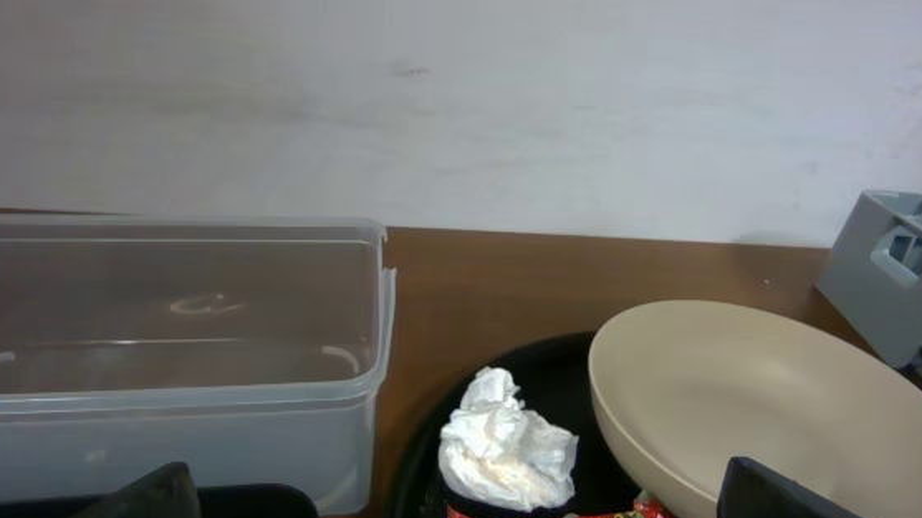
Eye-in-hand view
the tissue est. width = 3.0 in
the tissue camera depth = 11.4 in
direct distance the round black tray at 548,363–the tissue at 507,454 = 4.9 in
